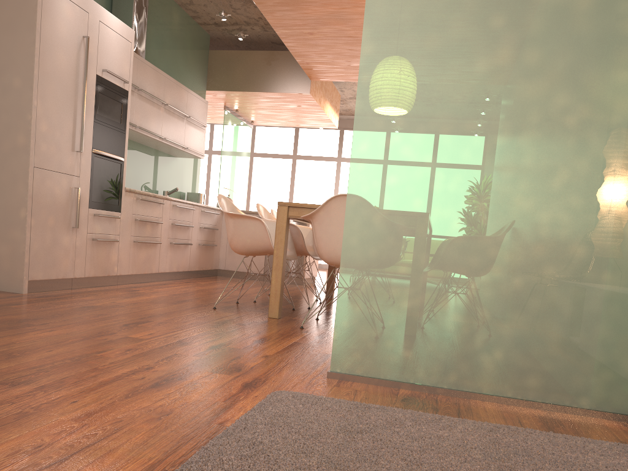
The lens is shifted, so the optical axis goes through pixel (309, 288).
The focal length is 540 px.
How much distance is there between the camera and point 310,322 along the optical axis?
374cm

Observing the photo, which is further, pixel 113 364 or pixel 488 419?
pixel 113 364

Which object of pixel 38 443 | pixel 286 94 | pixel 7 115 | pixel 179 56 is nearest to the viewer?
pixel 38 443

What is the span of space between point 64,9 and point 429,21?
3098 mm

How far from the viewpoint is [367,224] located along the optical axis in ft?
7.09

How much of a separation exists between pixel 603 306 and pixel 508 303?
33cm

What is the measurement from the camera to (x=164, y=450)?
1.34m

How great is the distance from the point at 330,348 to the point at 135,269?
303cm

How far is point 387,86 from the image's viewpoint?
211 cm

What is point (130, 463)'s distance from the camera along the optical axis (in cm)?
125

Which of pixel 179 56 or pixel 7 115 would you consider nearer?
pixel 7 115

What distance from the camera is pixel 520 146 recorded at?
6.60 feet

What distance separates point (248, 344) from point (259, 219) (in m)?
1.30

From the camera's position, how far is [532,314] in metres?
2.04

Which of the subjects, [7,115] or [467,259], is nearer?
[467,259]

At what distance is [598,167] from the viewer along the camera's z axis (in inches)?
77.0

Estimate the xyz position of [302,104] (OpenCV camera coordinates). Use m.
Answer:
(-0.11, -2.77, 8.17)

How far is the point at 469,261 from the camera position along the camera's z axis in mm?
2077

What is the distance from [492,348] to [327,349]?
97 cm

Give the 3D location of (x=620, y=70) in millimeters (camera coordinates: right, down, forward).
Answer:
(1104, -771, 1921)

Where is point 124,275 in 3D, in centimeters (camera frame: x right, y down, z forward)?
(-175, -12, 510)

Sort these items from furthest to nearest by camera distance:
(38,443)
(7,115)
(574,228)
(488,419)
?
(7,115) → (574,228) → (488,419) → (38,443)

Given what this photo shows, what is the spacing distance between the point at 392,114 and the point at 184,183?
19.2 feet
